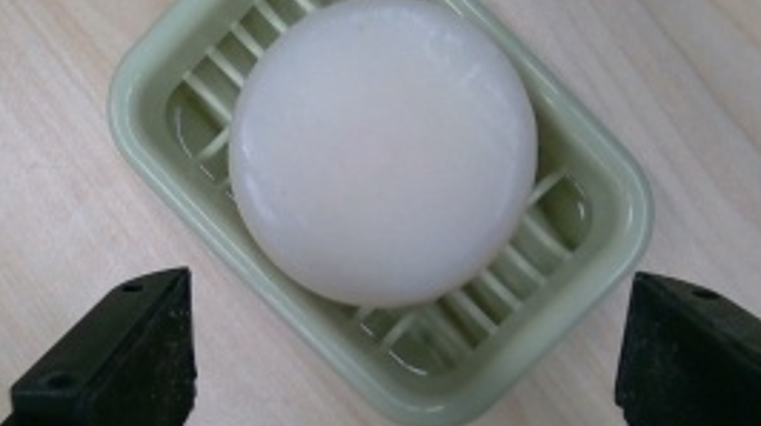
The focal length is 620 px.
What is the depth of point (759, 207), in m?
0.17
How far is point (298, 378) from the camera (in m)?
0.18
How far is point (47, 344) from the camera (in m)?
0.19
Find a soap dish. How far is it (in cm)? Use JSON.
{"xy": [433, 358], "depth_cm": 16.4}
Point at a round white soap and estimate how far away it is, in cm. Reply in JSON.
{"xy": [381, 150], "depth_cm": 12.5}
